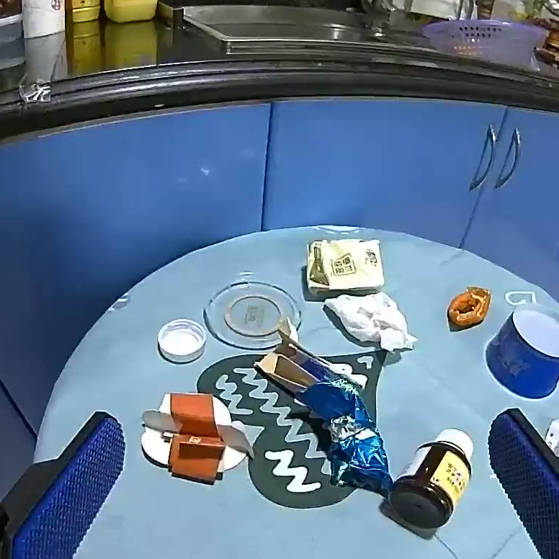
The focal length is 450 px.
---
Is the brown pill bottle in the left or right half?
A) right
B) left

A

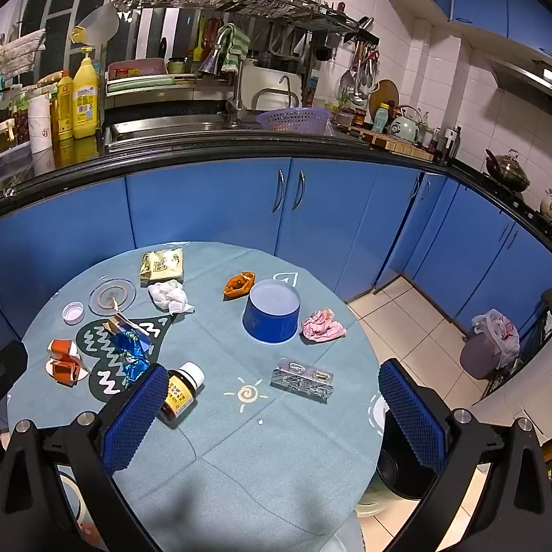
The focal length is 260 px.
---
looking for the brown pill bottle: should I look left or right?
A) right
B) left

B

